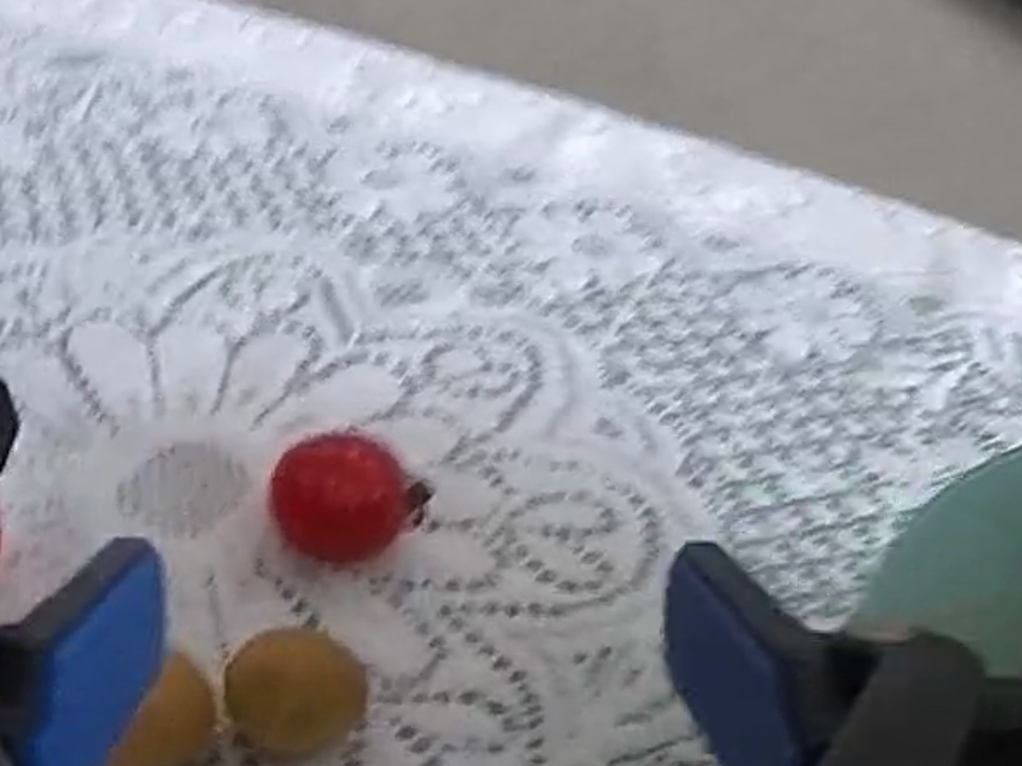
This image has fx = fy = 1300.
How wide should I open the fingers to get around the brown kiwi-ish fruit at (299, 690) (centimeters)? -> 3cm
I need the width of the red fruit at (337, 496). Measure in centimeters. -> 3cm
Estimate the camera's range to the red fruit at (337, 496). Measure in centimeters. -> 29cm
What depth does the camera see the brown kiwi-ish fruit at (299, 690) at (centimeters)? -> 24cm
